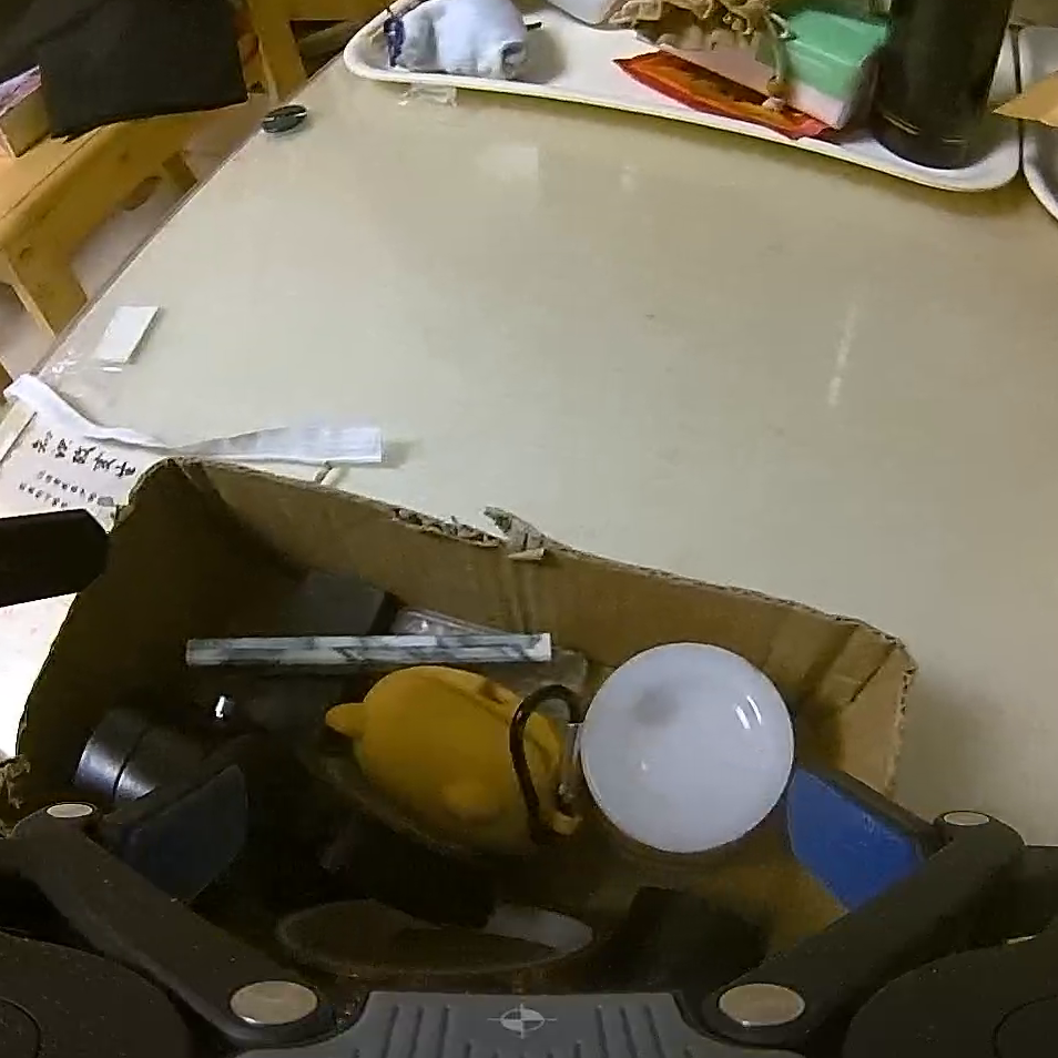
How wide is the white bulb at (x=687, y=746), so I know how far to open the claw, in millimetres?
53

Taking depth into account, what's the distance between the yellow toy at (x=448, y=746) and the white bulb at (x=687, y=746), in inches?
2.4

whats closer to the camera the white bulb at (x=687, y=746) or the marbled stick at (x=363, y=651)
white bulb

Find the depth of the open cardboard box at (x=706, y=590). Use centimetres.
20.8

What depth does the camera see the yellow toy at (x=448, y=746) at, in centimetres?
20.7

